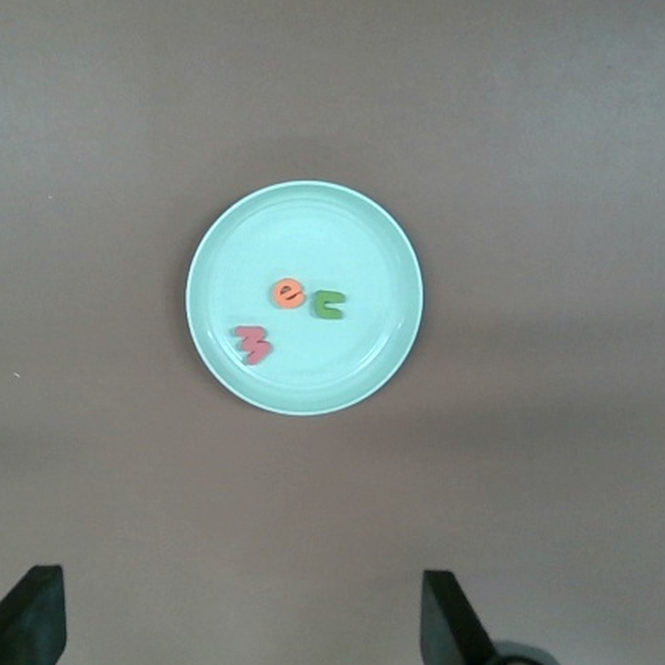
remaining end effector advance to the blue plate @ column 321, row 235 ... 37 centimetres
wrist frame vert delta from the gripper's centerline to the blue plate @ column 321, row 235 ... up by 13 centimetres
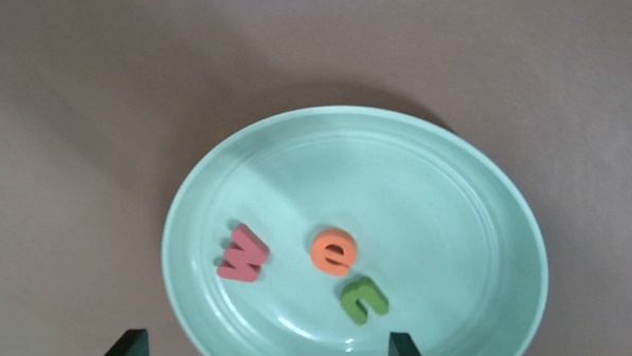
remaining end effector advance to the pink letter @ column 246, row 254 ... 7 centimetres
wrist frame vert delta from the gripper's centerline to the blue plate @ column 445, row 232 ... up by 3 centimetres
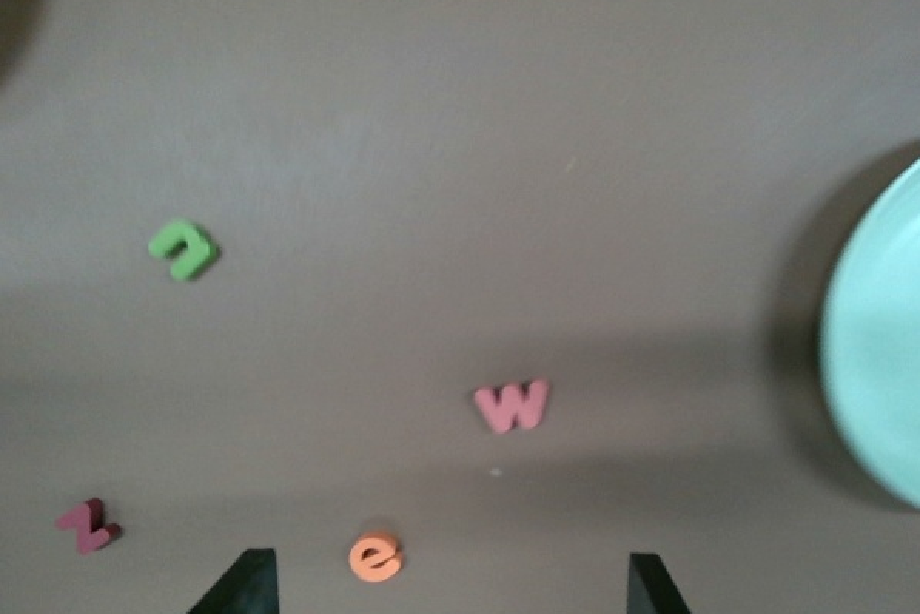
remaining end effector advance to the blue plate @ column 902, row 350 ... 14 centimetres
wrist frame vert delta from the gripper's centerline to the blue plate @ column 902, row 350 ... up by 4 centimetres
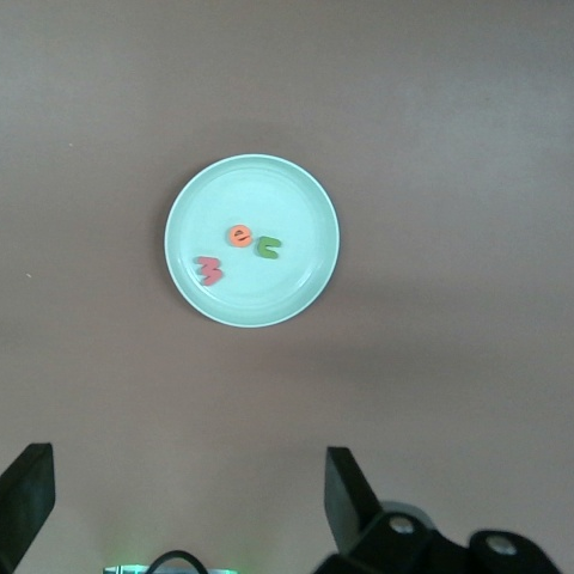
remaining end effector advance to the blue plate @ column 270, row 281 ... 40 centimetres
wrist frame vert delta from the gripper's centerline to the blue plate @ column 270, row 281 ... up by 2 centimetres
